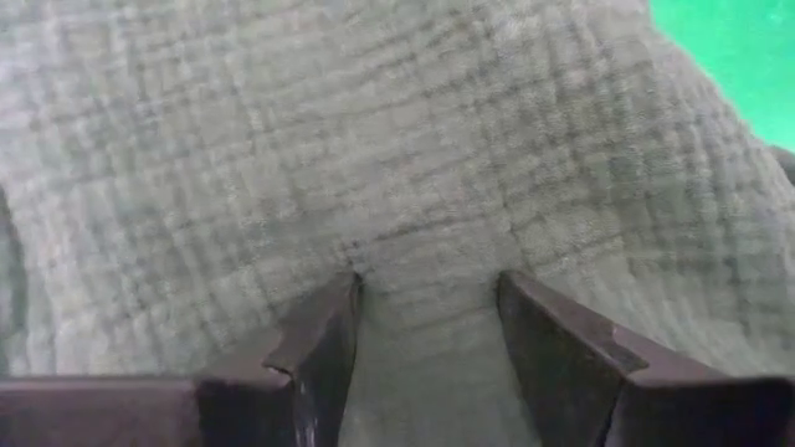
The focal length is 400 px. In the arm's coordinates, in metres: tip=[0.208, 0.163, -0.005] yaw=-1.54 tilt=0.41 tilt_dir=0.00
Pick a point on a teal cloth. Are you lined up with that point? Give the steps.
Teal cloth: at (257, 144)
Going straight down, the gripper lands at: (437, 293)
Offset right in the picture ≈ -0.048 m
Offset up in the picture ≈ 0.039 m
Picture right, in the arm's axes = (cos(yaw), sin(yaw)) = (cos(-1.54), sin(-1.54)) = (0.031, -1.000)
Picture up, in the arm's axes = (-sin(yaw), cos(yaw)) = (1.000, 0.031)
Move = offset right * picture right + offset up * picture up = -0.048 * (0.031, -1.000) + 0.039 * (1.000, 0.031) = (0.038, 0.049) m
New position = tip + move = (0.208, 0.163) + (0.038, 0.049) = (0.246, 0.212) m
Distance to move = sqrt(0.038^2 + 0.049^2) = 0.062 m
Lined up (within 0.02 m)? 0.062 >= 0.02, so no
